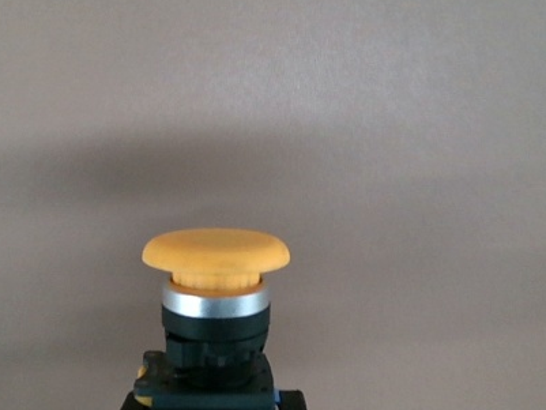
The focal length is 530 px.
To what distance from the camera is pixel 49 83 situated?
0.724ft

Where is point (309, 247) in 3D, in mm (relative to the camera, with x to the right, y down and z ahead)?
(16, 19, 236)

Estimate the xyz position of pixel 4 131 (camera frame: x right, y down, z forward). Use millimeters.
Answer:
(-115, -32, 222)

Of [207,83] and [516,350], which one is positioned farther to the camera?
[516,350]

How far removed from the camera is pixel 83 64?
22.0 centimetres

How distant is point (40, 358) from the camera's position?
0.774ft

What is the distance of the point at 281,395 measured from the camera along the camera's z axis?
153 mm

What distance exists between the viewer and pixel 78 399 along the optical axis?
0.240 metres

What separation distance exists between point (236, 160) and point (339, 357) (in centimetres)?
10.3

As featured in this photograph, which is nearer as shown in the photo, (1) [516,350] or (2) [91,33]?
(2) [91,33]

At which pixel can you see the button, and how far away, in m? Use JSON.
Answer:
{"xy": [217, 254], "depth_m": 0.140}

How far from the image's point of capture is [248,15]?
22.2 cm

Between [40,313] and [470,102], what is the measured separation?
0.698ft

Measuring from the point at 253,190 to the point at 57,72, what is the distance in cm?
9.7

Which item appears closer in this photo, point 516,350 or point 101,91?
point 101,91

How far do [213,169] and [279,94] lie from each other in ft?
0.140

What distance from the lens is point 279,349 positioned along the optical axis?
24.2 cm

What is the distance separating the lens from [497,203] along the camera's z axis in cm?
23.9
